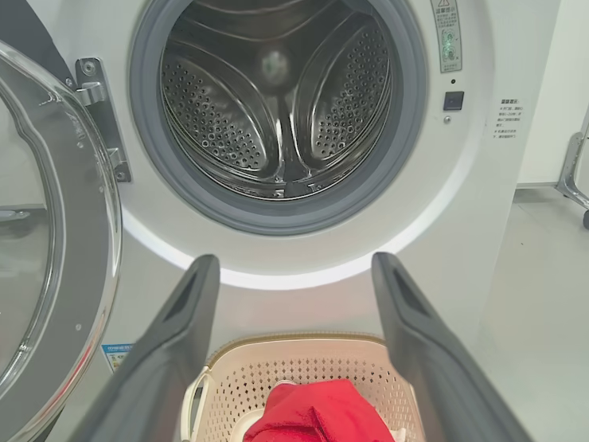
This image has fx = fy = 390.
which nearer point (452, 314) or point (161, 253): point (161, 253)
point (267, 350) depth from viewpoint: 52.8 cm
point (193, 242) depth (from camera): 47.4 cm
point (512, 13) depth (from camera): 34.9 cm
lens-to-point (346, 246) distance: 49.2 cm
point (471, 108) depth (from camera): 40.9 cm
